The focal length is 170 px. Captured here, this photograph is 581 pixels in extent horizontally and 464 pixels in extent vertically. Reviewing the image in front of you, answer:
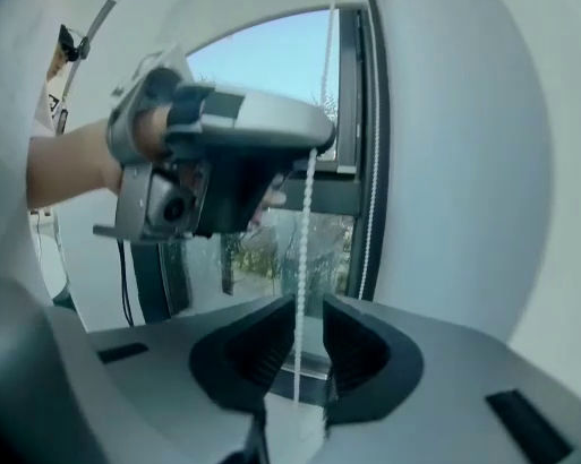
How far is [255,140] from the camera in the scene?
0.339 ft

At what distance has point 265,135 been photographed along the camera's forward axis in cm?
10.0

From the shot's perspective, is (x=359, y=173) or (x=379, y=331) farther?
(x=359, y=173)

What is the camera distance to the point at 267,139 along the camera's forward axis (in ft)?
0.336

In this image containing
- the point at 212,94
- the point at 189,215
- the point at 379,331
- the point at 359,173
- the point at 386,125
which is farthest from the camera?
the point at 359,173

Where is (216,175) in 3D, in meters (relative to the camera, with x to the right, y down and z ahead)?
(-0.060, -0.044, 0.129)

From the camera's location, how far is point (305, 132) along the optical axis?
0.327 feet

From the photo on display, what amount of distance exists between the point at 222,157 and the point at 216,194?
0.099 feet

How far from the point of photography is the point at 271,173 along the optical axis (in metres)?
0.127

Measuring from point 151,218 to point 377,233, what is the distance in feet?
0.878

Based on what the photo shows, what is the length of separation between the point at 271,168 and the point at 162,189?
86mm

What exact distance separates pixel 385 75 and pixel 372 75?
0.075 ft

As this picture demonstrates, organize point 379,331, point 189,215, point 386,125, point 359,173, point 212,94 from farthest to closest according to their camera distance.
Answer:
1. point 359,173
2. point 386,125
3. point 189,215
4. point 212,94
5. point 379,331

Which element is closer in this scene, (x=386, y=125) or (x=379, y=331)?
(x=379, y=331)

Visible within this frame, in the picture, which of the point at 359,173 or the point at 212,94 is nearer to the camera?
the point at 212,94

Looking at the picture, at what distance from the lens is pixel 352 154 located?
0.854 feet

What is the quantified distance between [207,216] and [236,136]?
0.072 metres

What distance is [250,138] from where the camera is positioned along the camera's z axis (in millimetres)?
102

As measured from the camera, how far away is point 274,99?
9.3cm

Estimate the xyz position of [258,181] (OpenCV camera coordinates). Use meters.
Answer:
(-0.026, -0.040, 0.131)

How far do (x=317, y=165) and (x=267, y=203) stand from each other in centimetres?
18.6

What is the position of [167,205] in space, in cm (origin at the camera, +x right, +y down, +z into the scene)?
(-9.6, -1.9, 11.8)

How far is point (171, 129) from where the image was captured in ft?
0.335
